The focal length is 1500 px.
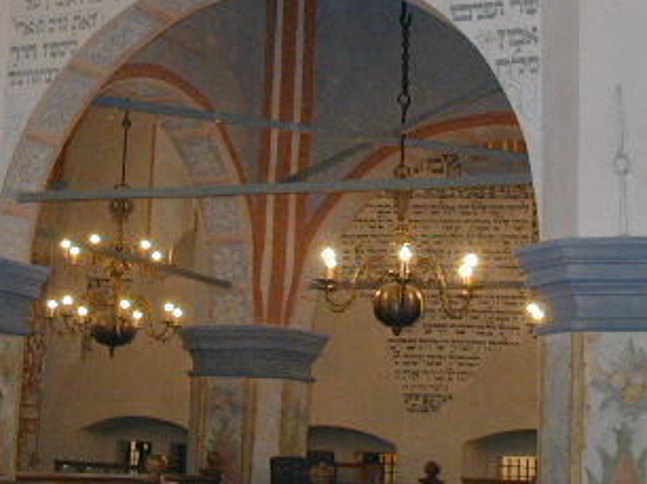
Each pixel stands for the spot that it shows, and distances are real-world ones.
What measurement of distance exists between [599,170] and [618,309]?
64 cm

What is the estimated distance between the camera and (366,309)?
53.1ft

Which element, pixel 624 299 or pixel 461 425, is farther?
pixel 461 425

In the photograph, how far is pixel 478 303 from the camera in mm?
15666

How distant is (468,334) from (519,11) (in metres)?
8.71

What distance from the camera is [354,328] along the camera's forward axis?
16.1 meters

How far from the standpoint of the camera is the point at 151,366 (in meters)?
17.0

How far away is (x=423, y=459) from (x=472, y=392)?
878 mm

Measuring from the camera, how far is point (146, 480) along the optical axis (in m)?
9.45

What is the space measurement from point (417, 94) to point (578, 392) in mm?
6281

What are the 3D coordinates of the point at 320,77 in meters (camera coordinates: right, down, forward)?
(-0.03, -1.40, 12.65)

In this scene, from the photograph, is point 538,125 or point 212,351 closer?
point 538,125

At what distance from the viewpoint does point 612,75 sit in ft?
22.2

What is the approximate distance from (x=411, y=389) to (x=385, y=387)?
284 mm

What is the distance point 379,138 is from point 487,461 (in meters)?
7.18

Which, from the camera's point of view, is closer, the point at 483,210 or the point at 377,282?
the point at 377,282

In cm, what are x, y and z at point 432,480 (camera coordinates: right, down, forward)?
(79, 173, 1097)

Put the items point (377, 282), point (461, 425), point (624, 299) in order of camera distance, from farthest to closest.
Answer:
point (461, 425)
point (377, 282)
point (624, 299)

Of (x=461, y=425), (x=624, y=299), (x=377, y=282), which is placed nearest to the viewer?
(x=624, y=299)

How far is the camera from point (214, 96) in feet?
38.7

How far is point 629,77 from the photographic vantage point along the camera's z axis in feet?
22.2

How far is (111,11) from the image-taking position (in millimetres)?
8229

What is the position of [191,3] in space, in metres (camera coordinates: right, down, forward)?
(-0.75, -1.35, 8.39)
